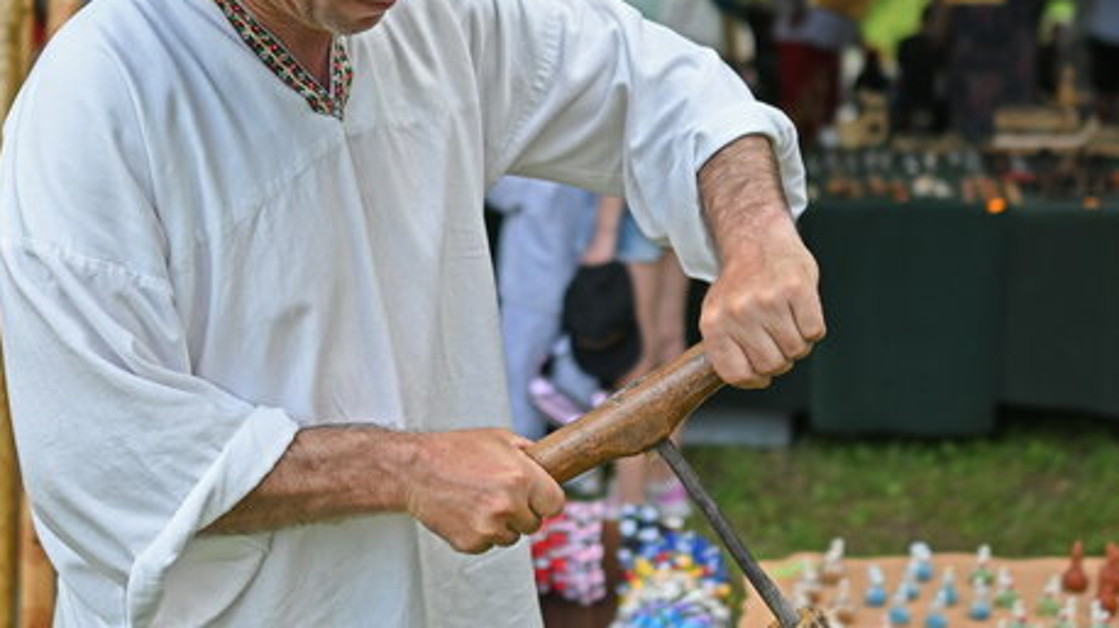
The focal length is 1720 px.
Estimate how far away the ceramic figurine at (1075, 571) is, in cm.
396.2
